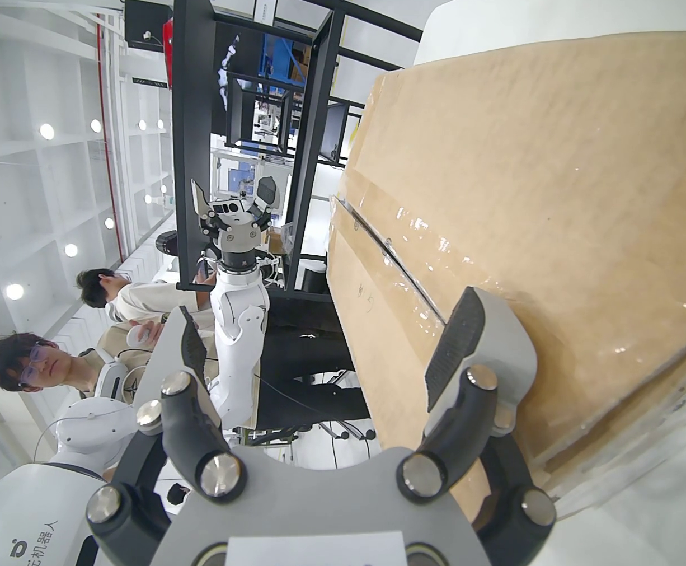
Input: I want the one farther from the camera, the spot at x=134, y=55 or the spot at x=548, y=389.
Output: spot at x=134, y=55
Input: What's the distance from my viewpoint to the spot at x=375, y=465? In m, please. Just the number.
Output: 0.062
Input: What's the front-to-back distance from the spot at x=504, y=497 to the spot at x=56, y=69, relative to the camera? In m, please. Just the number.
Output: 3.039
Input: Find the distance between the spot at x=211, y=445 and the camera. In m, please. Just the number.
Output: 0.062
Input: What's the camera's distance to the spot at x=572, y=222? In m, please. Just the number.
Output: 0.077
